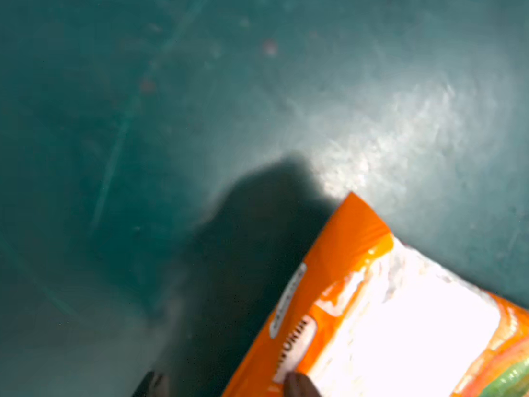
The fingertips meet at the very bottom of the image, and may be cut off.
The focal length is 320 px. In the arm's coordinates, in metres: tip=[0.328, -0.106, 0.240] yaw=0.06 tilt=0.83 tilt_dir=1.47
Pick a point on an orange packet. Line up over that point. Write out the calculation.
Orange packet: at (425, 359)
Going straight down, the gripper lands at: (221, 386)
Gap right in the image ≈ 0.074 m
Gap up in the image ≈ 0.007 m
Image right, in the arm's axes = (cos(yaw), sin(yaw)) = (cos(0.06), sin(0.06)) = (0.998, 0.060)
Image up, in the arm's axes = (-sin(yaw), cos(yaw)) = (-0.060, 0.998)
Move = gap right × image right + gap up × image up = 0.074 × (0.998, 0.060) + 0.007 × (-0.060, 0.998) = (0.073, 0.011) m
Target = tip + move = (0.328, -0.106) + (0.073, 0.011) = (0.401, -0.095) m
Length of the move = √(0.073² + 0.011²) = 0.074 m
Lined up before moving (within 0.02 m)? 0.074 ≥ 0.02, so no
